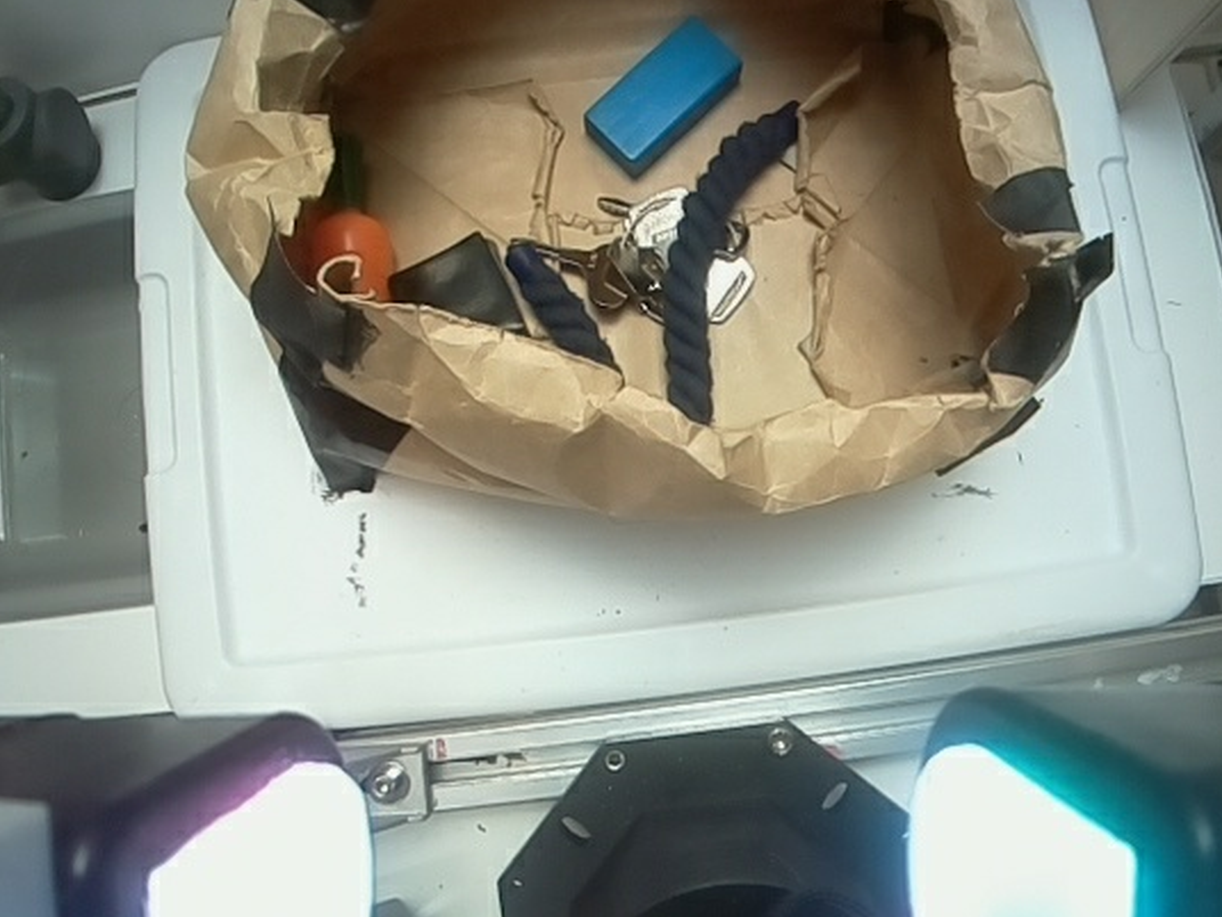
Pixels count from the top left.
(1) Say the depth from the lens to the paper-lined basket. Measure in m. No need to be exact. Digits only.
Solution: 0.20
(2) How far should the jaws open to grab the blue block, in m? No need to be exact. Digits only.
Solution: 0.03
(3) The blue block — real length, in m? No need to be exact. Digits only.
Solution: 0.07
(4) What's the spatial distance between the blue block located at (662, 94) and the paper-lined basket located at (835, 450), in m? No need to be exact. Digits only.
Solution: 0.18
